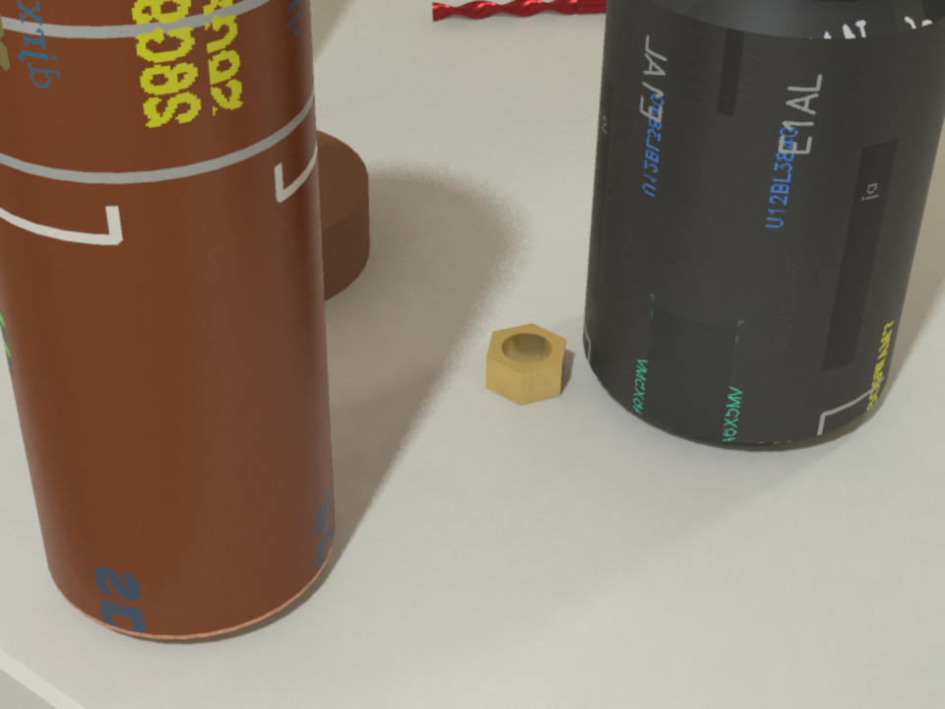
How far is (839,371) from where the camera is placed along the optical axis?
31.1cm

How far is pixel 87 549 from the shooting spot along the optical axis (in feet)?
0.874

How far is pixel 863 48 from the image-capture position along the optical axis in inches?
10.50

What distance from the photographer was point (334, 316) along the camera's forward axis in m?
0.360

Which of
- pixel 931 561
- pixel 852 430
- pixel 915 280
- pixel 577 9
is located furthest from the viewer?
pixel 577 9

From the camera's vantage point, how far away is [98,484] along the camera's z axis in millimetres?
255

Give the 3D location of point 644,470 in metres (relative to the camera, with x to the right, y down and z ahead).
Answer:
(0.035, 0.023, 0.319)

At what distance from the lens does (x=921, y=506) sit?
31.2 centimetres

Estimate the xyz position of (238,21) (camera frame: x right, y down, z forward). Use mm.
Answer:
(-32, -45, 214)

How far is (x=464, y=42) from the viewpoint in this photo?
0.474 metres

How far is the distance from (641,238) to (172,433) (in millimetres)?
102

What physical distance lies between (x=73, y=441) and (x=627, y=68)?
119 mm

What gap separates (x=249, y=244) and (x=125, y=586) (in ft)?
0.229

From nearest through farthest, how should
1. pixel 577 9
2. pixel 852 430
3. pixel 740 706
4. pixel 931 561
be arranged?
pixel 740 706 < pixel 931 561 < pixel 852 430 < pixel 577 9

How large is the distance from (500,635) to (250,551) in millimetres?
48

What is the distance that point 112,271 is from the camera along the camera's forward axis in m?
0.229

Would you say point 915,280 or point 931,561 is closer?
point 931,561

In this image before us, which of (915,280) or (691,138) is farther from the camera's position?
(915,280)

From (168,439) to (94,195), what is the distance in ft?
0.147

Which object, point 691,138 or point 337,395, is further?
point 337,395

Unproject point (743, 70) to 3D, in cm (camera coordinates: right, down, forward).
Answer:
(4.6, -4.8, 27.0)

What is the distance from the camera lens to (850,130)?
0.276m

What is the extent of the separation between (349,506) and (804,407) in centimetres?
9.2
